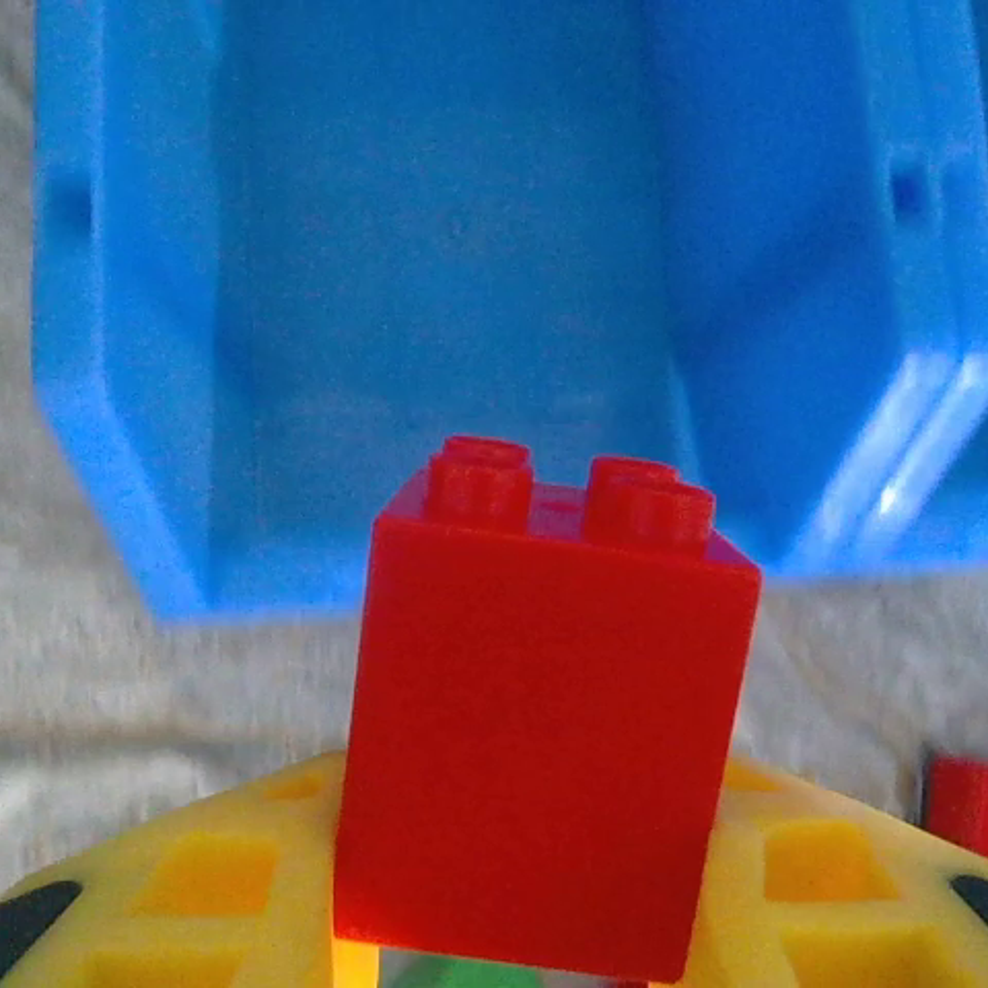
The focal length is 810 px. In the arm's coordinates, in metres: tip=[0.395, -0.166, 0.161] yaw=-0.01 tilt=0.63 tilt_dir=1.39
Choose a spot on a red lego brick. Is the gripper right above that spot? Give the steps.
Red lego brick: pixel (538, 711)
Spot straight below the gripper: (507, 799)
Gap right in the picture ≈ -0.001 m
Gap up in the picture ≈ 0.012 m
Picture right, in the arm's axes = (cos(yaw), sin(yaw)) = (cos(-0.01), sin(-0.01)) = (1.000, -0.010)
Picture up, in the arm's axes = (-sin(yaw), cos(yaw)) = (0.010, 1.000)
Move = gap right × picture right + gap up × picture up = -0.001 × (1.000, -0.010) + 0.012 × (0.010, 1.000) = (-0.001, 0.012) m
New position = tip + move = (0.395, -0.166) + (-0.001, 0.012) = (0.394, -0.154) m
Distance to move = √((-0.001)² + 0.012²) = 0.012 m
Lined up (within 0.02 m)? 0.012 < 0.02, so yes
